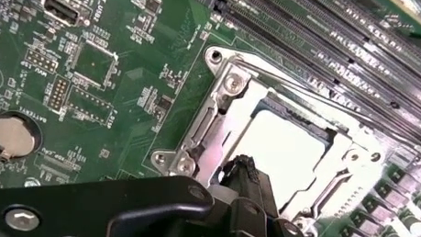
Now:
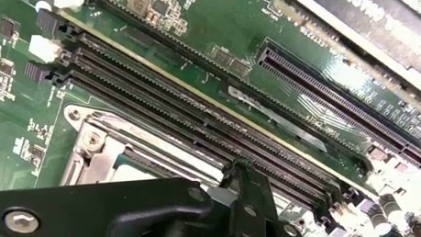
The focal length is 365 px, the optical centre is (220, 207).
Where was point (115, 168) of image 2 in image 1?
[252, 116]
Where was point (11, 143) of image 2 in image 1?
[137, 94]
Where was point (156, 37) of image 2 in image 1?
out of view
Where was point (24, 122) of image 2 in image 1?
[157, 68]
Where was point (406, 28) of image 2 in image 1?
out of view
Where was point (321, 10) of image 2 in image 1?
out of view
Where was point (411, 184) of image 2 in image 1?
out of view
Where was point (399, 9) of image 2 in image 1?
out of view
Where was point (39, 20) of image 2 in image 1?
out of view
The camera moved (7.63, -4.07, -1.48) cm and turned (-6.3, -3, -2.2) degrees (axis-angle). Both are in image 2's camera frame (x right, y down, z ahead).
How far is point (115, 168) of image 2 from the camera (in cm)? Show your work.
In image 1: (252, 116)
Lens distortion: small
Corrected for the turn = (252, 116) rotated by (6.3, 3, 2.2) degrees = (277, 73)
Shift in x = 277 - 115 = 162 px
Pixels from centre = 277 - 220 = 57 px
Depth = (focal length · move right - pixels from centre · move ahead) / shift = (365 · 7.63 - 57 · (-1.48)) / 162 = (2784.95 - (-84.36)) / 162 = 2869.31 / 162 = 17.7 cm
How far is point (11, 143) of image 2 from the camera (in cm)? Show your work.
In image 1: (137, 94)
Lens distortion: small
Corrected for the turn = (137, 94) rotated by (6.3, 3, 2.2) degrees = (159, 47)
Shift in x = 159 - 11 = 148 px
Pixels from centre = 159 - 220 = -61 px
Depth = (focal length · move right - pixels from centre · move ahead) / shift = (365 · 7.63 - (-61) · (-1.48)) / 148 = (2784.95 - 90.28) / 148 = 2694.67 / 148 = 18.2 cm
